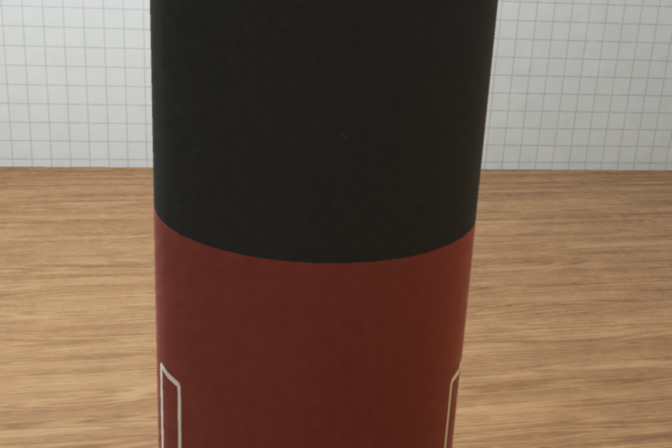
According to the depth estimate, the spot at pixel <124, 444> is 150 centimetres from the camera.
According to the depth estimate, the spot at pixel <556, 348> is 188 centimetres from the camera.
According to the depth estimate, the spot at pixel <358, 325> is 23 centimetres from the camera.
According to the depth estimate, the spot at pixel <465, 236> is 24 centimetres from the camera.
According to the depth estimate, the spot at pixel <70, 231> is 237 centimetres from the camera.
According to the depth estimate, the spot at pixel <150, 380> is 169 centimetres from the camera.
